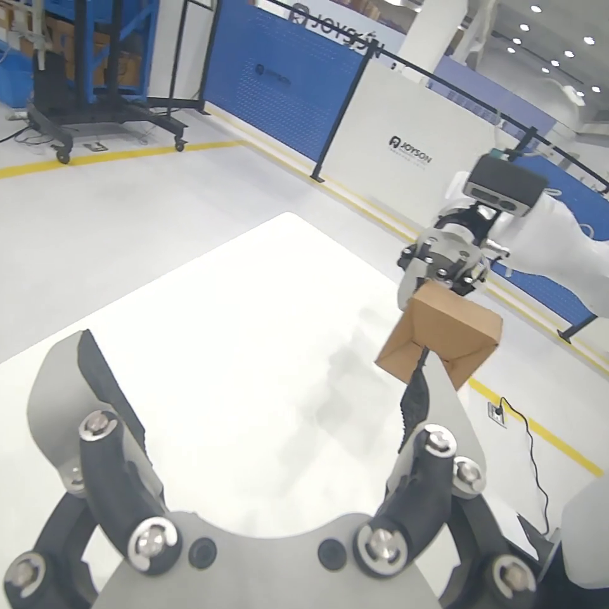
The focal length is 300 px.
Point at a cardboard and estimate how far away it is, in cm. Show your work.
Location: (455, 328)
Edge pixels: (400, 319), (480, 365)
Size in the image = sqrt((480 - 400)^2 + (365 - 319)^2) = 92 px
Real size ≈ 7.9 cm
Distance from the camera = focal length * real size / size in the image = 300 * 7.9 / 92 = 25.8 cm
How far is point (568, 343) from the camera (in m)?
2.73
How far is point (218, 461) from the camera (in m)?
0.34
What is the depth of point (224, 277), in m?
0.55
